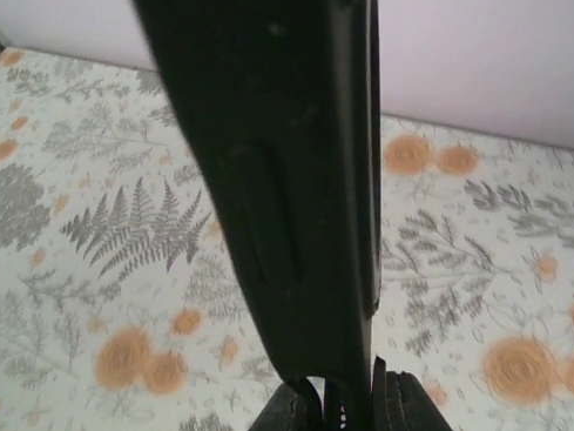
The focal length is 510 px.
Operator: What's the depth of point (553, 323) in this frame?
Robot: 28.6 centimetres
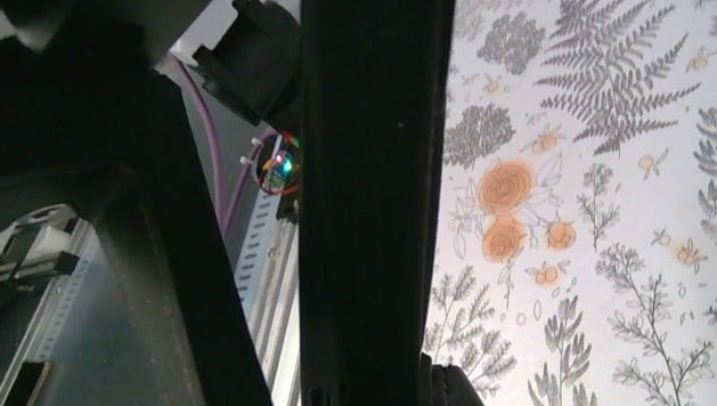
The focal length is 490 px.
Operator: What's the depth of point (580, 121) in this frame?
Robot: 32.0 centimetres
